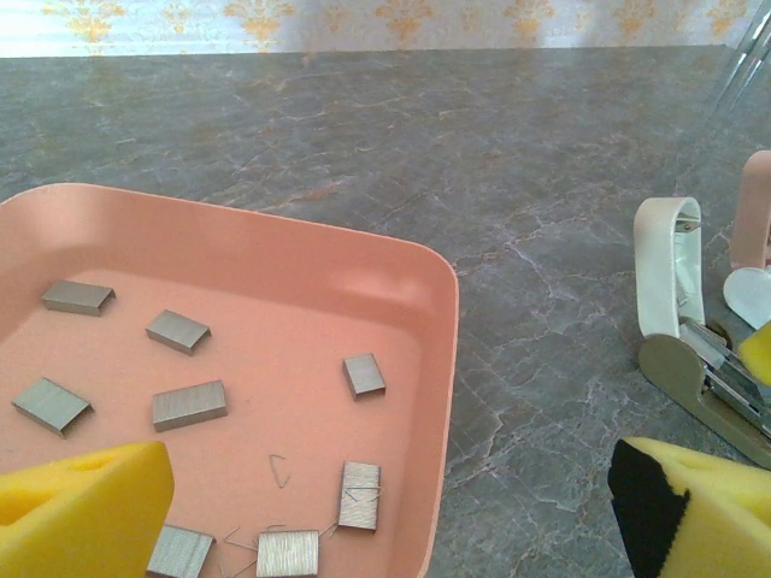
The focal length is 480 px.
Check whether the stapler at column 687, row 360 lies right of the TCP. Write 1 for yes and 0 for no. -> 1
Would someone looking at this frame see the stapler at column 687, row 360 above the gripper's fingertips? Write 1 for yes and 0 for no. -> 1.
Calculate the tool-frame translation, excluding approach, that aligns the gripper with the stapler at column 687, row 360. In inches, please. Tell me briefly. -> It's 4.7in right and 1.4in down in the gripper's frame.
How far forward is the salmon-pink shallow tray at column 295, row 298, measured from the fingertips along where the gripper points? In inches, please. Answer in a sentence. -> The gripper's remaining advance to be level with the salmon-pink shallow tray at column 295, row 298 is 4.7in.
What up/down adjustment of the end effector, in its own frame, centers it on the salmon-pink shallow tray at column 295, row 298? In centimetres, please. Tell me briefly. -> It's 2.3cm down in the gripper's frame.
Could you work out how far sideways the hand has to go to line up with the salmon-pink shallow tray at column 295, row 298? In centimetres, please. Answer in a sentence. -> The lateral offset of the salmon-pink shallow tray at column 295, row 298 from the gripper fingertips is 4.0cm left.
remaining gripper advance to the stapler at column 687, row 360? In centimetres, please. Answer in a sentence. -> Along the tool axis, the stapler at column 687, row 360 sits beyond the tool tip by 8.9cm.
